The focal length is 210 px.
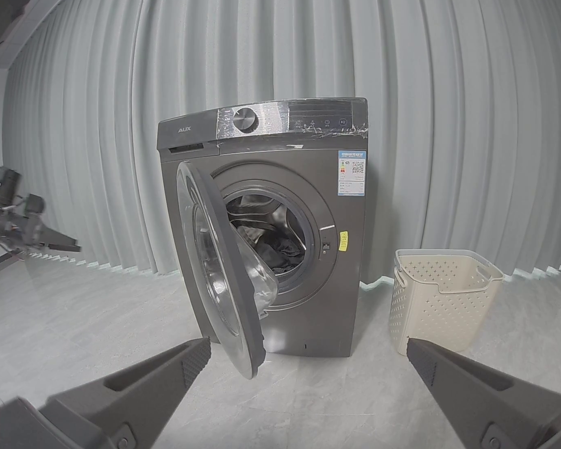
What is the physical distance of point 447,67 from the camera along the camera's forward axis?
70.6 centimetres

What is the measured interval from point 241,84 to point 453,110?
107.4 centimetres

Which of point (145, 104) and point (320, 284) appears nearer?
point (320, 284)

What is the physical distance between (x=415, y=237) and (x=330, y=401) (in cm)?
91.3

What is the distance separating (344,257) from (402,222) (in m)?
0.676

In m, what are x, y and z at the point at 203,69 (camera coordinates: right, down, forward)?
(-0.440, -0.855, 0.997)

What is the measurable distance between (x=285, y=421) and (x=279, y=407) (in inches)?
2.03

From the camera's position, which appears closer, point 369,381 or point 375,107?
point 369,381

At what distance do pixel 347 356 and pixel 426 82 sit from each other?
1.270m

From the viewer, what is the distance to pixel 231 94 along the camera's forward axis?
99.0 cm

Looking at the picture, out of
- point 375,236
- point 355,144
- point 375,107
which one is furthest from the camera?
point 375,236

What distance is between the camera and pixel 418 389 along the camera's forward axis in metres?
0.482

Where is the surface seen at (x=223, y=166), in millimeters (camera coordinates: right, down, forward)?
(-151, -155, 548)

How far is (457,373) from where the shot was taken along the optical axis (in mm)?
49

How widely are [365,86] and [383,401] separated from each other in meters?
1.270

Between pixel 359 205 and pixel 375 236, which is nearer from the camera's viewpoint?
pixel 359 205

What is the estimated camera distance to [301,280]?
0.604 m

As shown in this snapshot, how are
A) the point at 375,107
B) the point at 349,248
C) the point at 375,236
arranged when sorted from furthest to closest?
the point at 375,236
the point at 375,107
the point at 349,248

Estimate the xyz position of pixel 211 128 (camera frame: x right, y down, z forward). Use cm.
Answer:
(-18.4, -25.1, 52.2)

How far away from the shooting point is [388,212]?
1011 mm

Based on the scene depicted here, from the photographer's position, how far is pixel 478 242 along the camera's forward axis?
0.926 m

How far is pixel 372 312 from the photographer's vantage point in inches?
35.05

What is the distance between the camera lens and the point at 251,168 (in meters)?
0.542
